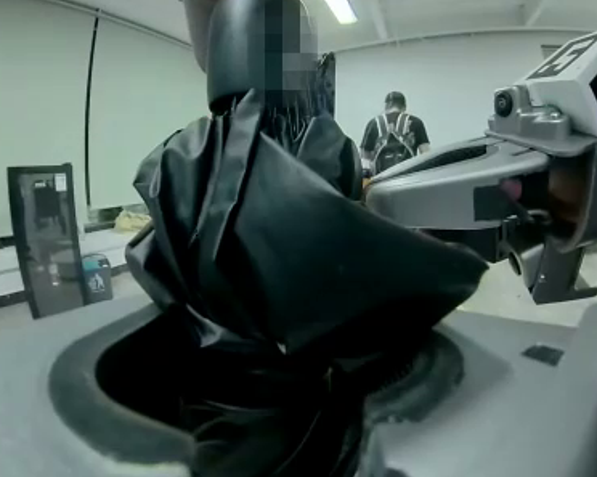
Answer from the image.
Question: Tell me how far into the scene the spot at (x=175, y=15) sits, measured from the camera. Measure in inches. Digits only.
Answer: 66.2

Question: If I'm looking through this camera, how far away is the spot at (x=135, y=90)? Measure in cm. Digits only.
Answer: 179.4

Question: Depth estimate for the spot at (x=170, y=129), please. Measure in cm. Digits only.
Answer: 232.2

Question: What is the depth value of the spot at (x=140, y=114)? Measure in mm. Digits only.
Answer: 1933

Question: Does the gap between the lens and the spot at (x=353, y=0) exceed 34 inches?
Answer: yes

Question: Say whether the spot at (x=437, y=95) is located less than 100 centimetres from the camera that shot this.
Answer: no

